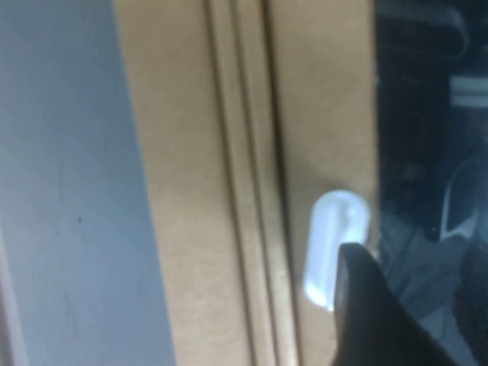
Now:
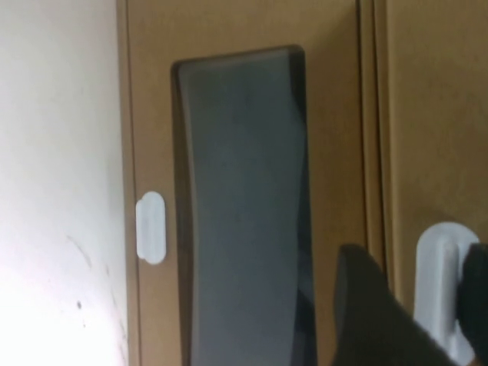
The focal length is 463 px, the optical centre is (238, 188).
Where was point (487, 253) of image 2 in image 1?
on the gripper
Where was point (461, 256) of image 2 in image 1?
moved
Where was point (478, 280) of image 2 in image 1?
on the gripper
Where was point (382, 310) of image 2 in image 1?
on the gripper
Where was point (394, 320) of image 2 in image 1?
on the gripper
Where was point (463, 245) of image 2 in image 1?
moved
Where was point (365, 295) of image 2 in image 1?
on the gripper
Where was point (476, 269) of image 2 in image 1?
on the gripper
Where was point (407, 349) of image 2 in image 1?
on the gripper
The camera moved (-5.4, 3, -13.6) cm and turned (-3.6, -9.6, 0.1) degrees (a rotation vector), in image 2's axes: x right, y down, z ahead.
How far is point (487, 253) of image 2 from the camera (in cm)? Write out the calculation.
Match in image 1: it moves with the camera, so can't triangulate
Depth by eye: about 10.5 cm
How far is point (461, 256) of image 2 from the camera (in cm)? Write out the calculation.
Match in image 1: it moved, so can't triangulate
Depth by eye: about 11.3 cm
